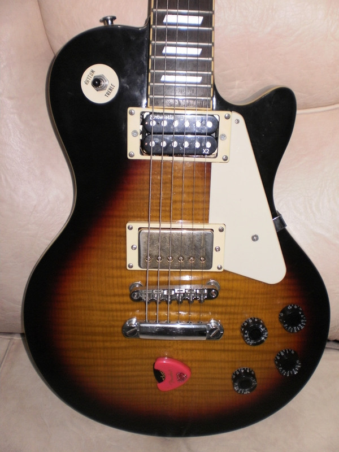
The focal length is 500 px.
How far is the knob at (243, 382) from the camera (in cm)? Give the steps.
Edge pixels: (244, 367), (244, 394)
True size ≈ 2.7 cm
Size in the image = 394 − 367 = 27 px
Depth = focal length × true size ÷ size in the image = 500 × 2.7 ÷ 27 = 50.0 cm
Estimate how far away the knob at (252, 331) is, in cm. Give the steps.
Edge pixels: (253, 317), (253, 346)
True size ≈ 2.8 cm
Size in the image = 346 − 317 = 29 px
Depth = focal length × true size ÷ size in the image = 500 × 2.8 ÷ 29 = 48.3 cm
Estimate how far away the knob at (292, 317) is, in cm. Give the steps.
Edge pixels: (292, 304), (292, 333)
True size ≈ 2.8 cm
Size in the image = 333 − 304 = 29 px
Depth = focal length × true size ÷ size in the image = 500 × 2.8 ÷ 29 = 48.3 cm
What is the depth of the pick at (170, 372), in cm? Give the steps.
Edge pixels: (154, 373), (191, 373)
True size ≈ 3.7 cm
Size in the image = 191 − 154 = 37 px
Depth = focal length × true size ÷ size in the image = 500 × 3.7 ÷ 37 = 50.0 cm
